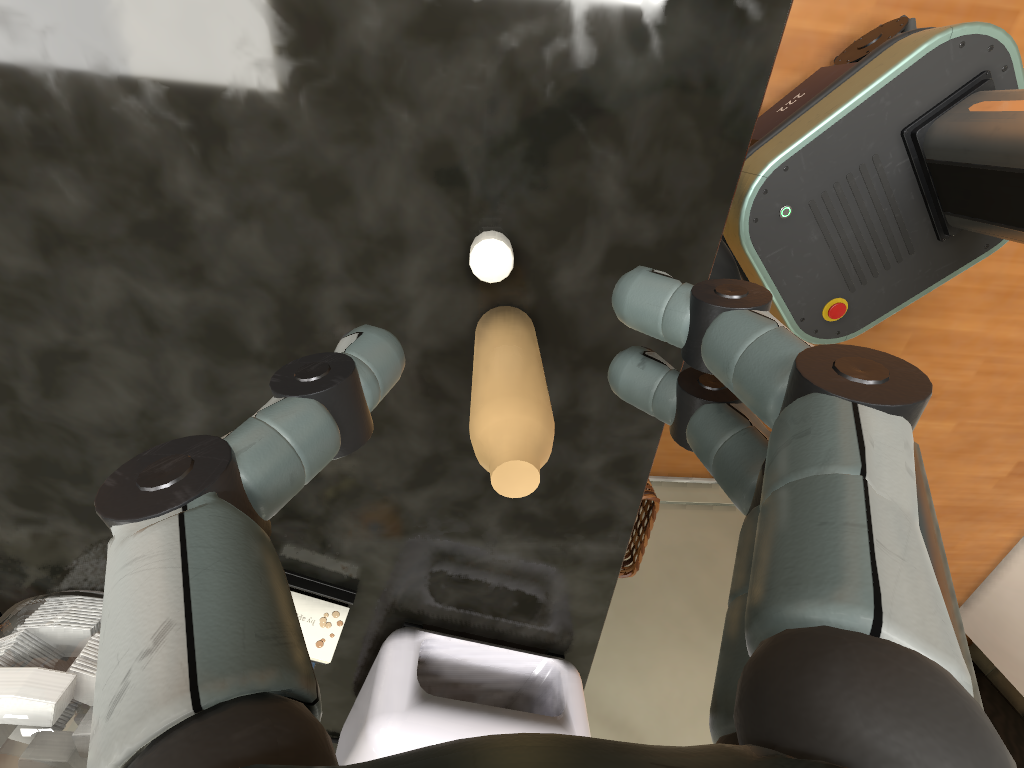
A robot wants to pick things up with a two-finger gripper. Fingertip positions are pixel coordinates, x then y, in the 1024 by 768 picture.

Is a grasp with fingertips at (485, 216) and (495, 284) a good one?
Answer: No

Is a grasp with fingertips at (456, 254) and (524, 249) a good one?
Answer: Yes

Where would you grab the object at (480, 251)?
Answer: [[454, 253], [526, 253]]

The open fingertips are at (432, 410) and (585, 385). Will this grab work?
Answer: No

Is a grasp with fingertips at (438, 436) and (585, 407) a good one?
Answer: Yes

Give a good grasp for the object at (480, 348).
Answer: [[456, 427], [569, 433]]

